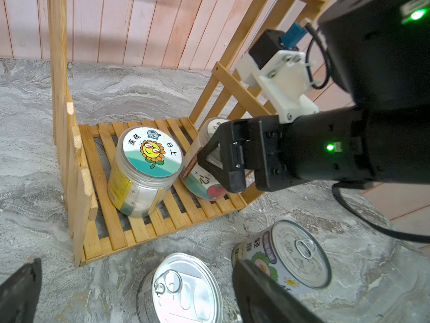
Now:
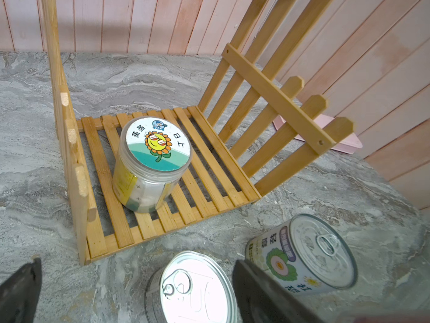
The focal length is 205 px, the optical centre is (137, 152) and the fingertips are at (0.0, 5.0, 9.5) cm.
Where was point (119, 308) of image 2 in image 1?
[112, 309]
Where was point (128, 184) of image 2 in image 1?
[124, 189]
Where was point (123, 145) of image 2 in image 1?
[120, 152]
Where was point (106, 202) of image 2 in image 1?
[101, 207]
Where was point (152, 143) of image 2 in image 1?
[147, 151]
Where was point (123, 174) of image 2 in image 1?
[119, 179]
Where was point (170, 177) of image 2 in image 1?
[163, 183]
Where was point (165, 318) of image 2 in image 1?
[156, 315]
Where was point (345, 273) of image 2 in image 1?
[320, 275]
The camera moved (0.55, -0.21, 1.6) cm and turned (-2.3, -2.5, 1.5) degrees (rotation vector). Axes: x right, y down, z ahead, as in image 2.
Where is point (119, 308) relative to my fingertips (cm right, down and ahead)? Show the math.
Same point in image 1: (112, 309)
Lens distortion: small
With the camera's turn undone = (112, 309) rotated by (2.3, 2.5, -1.5) degrees = (125, 296)
Disparity in y = 296 − 308 = -12 px
Pixels from centre = 296 − 152 = 144 px
Depth = (focal length × move down − pixels from centre × move ahead) ÷ disparity = (205 × (-0.21) − 144 × 1.6) ÷ (-12) = (-43.05 − 230.4) ÷ (-12) = -273.45 ÷ (-12) = 22.8 cm
Right of the camera ≈ -1.9 cm
Down from the camera ≈ 16.3 cm
From the fingertips = (right, down, depth) − fingertips = (-1.9, 16.3, 22.8) − (0.0, 5.0, 9.5) = (-1.9, 11.3, 13.3) cm
Between the fingers? no
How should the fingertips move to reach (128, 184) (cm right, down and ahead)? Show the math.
Same point in image 1: (124, 189)
Lens distortion: small
With the camera's turn undone = (124, 189) rotated by (2.3, 2.5, -1.5) degrees = (134, 181)
Disparity in x = 134 − 128 = 6 px, too small to triangulate
Estimated depth ≈ 23.2 cm
Right of the camera ≈ -0.9 cm
Down from the camera ≈ 3.4 cm
From the fingertips = (right, down, depth) − fingertips = (-0.9, 3.4, 23.2) − (0.0, 5.0, 9.5) = (-0.9, -1.6, 13.7) cm
Between the fingers? no
